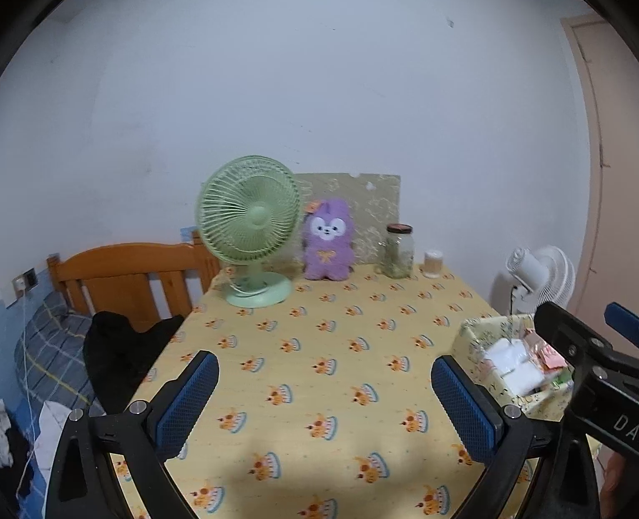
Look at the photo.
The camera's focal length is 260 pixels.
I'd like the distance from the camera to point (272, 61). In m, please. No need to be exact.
~0.59 metres
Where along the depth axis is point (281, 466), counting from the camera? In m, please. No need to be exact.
~0.21 metres
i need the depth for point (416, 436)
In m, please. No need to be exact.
~0.24 metres
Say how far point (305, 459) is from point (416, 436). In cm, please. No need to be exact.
~13 centimetres
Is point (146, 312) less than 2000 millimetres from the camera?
yep
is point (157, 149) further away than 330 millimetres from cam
yep
